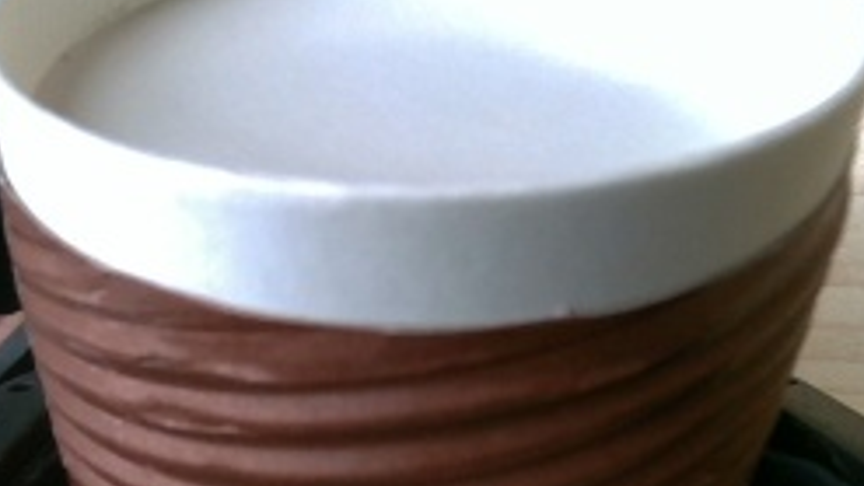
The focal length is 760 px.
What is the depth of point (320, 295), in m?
0.045
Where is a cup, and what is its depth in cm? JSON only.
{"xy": [571, 78], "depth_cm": 6.6}
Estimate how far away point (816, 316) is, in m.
0.155
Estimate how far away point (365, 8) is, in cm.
7.5
